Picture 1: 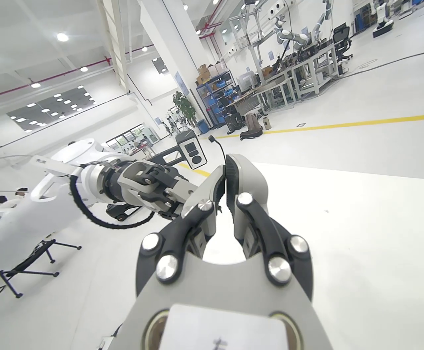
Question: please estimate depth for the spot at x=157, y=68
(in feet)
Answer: About 21.2 feet

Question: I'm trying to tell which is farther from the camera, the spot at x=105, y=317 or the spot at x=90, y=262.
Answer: The spot at x=90, y=262

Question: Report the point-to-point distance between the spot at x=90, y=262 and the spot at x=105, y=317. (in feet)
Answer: About 3.9 feet

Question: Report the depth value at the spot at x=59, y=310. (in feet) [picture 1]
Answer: About 5.1 feet

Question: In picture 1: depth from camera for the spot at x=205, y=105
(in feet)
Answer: About 16.1 feet

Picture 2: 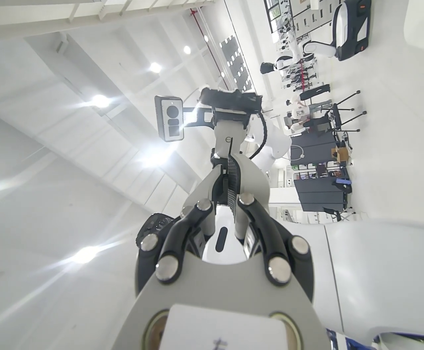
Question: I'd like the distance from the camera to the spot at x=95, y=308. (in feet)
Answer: About 10.7 feet

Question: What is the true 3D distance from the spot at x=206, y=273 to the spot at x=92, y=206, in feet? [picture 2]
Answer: About 15.6 feet

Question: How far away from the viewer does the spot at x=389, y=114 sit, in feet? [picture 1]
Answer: About 5.7 feet

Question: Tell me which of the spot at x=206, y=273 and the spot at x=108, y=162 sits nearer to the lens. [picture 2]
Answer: The spot at x=206, y=273

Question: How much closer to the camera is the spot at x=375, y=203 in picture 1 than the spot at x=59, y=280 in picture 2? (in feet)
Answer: 8.4 feet

